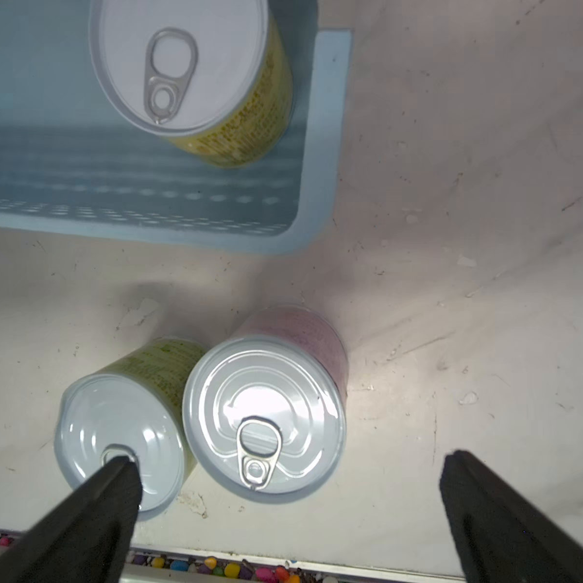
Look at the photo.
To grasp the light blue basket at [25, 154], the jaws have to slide left.
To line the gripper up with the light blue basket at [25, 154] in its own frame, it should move 178mm to the left and 63mm up.
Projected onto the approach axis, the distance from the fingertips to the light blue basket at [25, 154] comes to 169mm.
